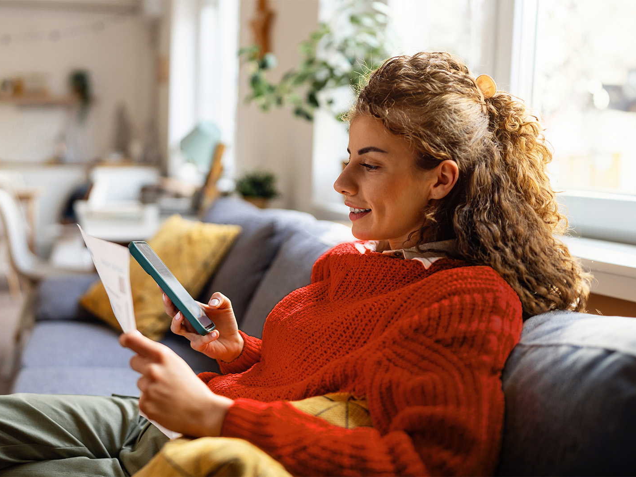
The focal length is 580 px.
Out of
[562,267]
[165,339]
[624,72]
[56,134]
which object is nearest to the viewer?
[562,267]

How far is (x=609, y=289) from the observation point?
1141mm

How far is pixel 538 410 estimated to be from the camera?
2.16 ft

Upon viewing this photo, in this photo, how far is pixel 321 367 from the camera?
33.8 inches

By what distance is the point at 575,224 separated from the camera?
155 centimetres

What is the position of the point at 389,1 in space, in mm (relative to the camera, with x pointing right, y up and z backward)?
(261, 866, -2131)

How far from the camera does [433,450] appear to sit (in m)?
0.65

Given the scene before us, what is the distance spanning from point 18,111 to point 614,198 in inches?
282

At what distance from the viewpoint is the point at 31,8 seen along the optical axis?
688 cm

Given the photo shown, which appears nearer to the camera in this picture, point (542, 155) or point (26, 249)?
point (542, 155)

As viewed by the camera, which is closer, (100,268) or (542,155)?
(100,268)

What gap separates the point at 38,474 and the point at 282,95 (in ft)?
5.50

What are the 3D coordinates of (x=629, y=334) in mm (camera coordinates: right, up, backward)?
(342, -106, -646)

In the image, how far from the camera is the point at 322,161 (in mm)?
2577

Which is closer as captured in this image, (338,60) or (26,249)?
(338,60)

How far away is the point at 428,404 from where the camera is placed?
2.19ft

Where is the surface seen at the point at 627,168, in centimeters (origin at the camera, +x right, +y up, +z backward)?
(76, 17, -144)

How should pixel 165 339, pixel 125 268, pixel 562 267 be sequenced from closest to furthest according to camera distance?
pixel 125 268 < pixel 562 267 < pixel 165 339

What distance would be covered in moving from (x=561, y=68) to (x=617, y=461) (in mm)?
1246

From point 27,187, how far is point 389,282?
5478mm

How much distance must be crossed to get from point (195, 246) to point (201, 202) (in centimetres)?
136

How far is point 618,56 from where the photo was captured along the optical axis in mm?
1435

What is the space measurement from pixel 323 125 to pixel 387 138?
5.51 feet
